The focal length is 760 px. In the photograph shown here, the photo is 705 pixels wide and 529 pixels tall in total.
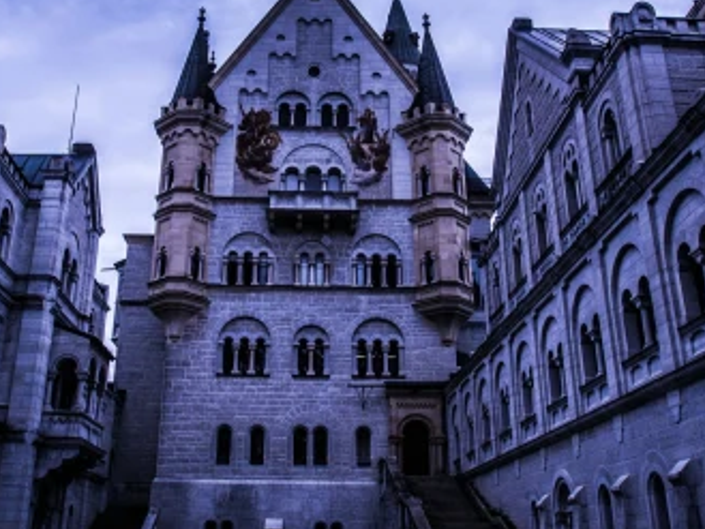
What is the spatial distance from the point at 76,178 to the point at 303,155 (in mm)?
12709

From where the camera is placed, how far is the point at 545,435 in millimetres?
23556

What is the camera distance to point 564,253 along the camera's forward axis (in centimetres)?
2259

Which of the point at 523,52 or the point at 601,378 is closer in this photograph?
the point at 601,378

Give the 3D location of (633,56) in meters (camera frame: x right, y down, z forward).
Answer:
(7.16, -5.32, 19.24)

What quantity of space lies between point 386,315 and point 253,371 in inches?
281

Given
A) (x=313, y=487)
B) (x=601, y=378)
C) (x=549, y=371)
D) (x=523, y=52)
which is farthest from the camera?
(x=313, y=487)

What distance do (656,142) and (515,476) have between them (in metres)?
13.6

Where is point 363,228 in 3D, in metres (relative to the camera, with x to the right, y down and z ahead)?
(0.56, -1.97, 40.49)

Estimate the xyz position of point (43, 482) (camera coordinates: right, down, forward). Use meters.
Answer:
(-11.75, 8.25, 29.66)

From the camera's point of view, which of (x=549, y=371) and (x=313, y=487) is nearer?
(x=549, y=371)

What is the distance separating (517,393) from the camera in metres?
27.4

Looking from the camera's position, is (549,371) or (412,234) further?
(412,234)

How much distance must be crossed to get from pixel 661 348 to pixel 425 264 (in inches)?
903

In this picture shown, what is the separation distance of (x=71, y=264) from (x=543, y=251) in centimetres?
2073

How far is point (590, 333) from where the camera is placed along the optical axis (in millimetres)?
21239

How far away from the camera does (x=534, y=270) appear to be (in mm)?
27200

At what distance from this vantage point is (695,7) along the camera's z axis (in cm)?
2482

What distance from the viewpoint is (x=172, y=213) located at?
38.4 metres

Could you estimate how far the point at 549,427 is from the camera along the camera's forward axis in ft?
78.2

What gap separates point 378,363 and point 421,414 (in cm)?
326

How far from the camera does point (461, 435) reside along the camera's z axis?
34.7 meters

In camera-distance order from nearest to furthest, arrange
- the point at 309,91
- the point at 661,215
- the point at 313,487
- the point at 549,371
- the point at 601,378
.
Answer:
the point at 661,215
the point at 601,378
the point at 549,371
the point at 313,487
the point at 309,91
